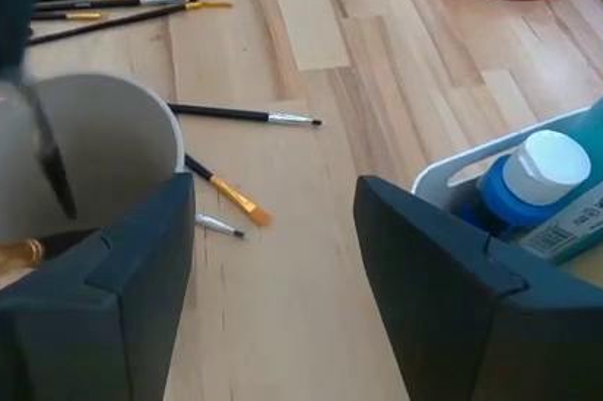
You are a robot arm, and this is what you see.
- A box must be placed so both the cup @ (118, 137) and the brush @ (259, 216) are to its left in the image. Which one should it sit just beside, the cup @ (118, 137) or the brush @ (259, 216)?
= the brush
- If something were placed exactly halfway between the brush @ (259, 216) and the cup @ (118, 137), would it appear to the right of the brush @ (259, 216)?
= no
